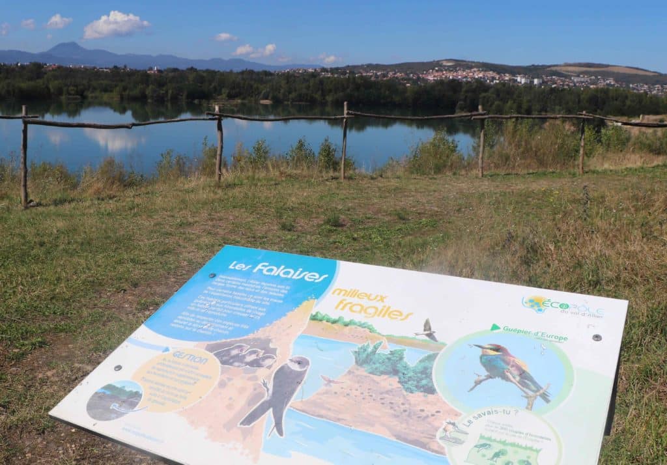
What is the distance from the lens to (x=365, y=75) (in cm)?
5631

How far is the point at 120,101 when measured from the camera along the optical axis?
3484 centimetres

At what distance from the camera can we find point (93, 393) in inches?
81.0

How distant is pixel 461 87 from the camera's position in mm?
42438

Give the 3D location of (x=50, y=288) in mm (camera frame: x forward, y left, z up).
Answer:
(4012, 1940, -386)

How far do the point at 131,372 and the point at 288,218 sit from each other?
14.0 ft

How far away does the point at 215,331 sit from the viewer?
2289 mm

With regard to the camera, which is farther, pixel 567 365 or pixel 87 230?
pixel 87 230

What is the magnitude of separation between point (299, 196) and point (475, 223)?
8.72 ft

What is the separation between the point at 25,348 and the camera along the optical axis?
3.26m

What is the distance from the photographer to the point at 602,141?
1337 cm

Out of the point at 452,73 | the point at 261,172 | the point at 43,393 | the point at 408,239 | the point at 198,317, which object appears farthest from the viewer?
the point at 452,73

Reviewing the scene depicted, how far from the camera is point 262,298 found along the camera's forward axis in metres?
2.43

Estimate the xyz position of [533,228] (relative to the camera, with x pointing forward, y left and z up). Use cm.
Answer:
(496, -169, 4)

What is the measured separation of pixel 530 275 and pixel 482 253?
498 mm

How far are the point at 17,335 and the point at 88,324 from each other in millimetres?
385

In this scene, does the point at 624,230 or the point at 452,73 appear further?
the point at 452,73

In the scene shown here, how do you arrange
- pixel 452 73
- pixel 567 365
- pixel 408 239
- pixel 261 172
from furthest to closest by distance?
pixel 452 73 > pixel 261 172 > pixel 408 239 > pixel 567 365

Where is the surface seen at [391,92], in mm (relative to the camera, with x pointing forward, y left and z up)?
(40031, -3988, 9602)

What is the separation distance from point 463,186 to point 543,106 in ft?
73.8

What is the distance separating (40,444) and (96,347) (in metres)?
0.87

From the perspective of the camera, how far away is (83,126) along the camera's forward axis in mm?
7703

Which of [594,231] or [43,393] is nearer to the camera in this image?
[43,393]
